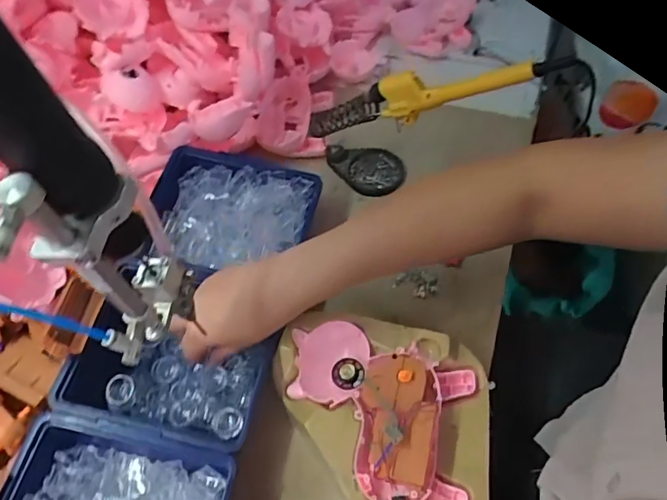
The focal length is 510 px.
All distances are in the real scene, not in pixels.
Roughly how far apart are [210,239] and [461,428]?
0.957 ft

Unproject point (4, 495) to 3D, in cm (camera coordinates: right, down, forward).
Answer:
(-24.4, 18.3, 37.6)

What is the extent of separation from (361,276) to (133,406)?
0.798 ft

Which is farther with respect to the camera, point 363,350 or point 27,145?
point 363,350

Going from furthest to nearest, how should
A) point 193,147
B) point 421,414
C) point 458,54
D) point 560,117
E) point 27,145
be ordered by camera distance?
point 560,117 → point 458,54 → point 193,147 → point 421,414 → point 27,145

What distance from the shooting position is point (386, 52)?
68.7cm

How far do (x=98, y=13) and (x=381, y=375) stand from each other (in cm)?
48.9

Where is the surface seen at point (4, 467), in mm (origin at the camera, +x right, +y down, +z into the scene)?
(-280, 186, 431)

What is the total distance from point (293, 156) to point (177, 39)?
0.665ft

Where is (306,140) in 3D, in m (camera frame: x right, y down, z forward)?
(-0.033, -0.135, 0.622)

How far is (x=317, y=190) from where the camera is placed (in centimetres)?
53.1

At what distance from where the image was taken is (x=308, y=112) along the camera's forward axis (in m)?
0.677

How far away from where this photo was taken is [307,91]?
64.6 centimetres

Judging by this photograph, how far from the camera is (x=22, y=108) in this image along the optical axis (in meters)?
0.193

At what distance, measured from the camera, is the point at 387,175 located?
0.601 metres

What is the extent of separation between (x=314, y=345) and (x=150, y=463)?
0.162 metres

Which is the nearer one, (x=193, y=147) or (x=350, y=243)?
(x=350, y=243)

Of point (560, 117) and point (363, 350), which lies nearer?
point (363, 350)

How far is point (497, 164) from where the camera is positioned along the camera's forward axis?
402 millimetres

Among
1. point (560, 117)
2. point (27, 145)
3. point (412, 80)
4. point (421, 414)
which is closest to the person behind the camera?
point (27, 145)

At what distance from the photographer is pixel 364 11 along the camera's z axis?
0.737 m

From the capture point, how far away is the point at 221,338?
0.404 metres

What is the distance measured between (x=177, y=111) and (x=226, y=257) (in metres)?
0.232
